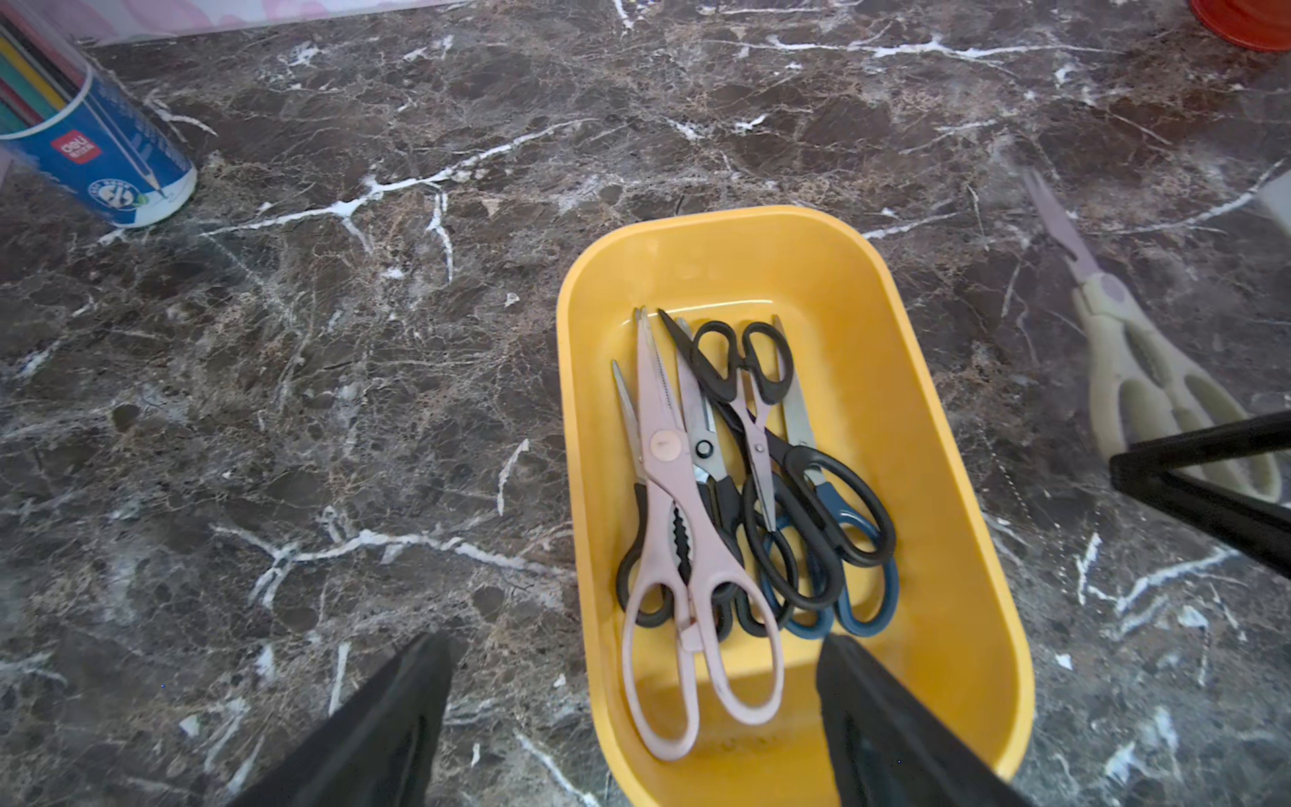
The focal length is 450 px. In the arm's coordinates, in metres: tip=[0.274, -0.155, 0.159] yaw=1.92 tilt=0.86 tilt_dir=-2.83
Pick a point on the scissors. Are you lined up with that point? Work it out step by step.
Scissors: at (1167, 379)
Going straight down, the gripper lands at: (620, 627)
Gap right in the picture ≈ 0.330 m
Gap up in the picture ≈ 0.125 m
Picture right, in the arm's axes = (cos(yaw), sin(yaw)) = (cos(1.92), sin(1.92)) = (-0.342, 0.940)
Picture up, in the arm's axes = (-sin(yaw), cos(yaw)) = (-0.940, -0.342)
Move = gap right × picture right + gap up × picture up = 0.330 × (-0.342, 0.940) + 0.125 × (-0.940, -0.342) = (-0.230, 0.267) m
Target = tip + move = (0.274, -0.155) + (-0.230, 0.267) = (0.044, 0.112) m
Length of the move = √((-0.230)² + 0.267²) = 0.352 m
Lined up (within 0.02 m)? 0.352 ≥ 0.02, so no
